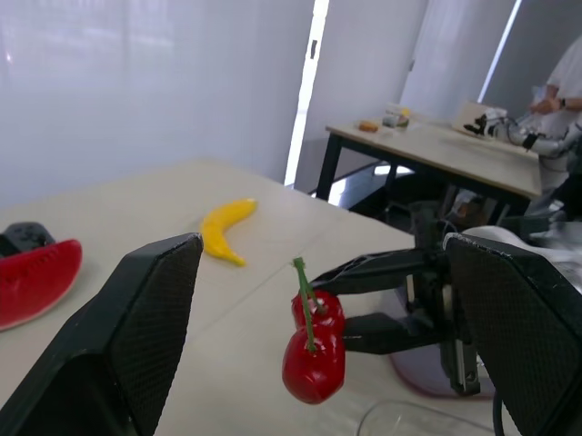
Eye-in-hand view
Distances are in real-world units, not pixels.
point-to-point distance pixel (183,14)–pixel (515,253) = 35.6 inches
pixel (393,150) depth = 51.4 inches
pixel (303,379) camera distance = 5.9 inches
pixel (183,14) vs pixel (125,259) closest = pixel (125,259)
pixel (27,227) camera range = 16.8 inches
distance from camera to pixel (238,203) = 24.2 inches
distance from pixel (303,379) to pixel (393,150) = 49.3 inches
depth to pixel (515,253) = 3.0 inches
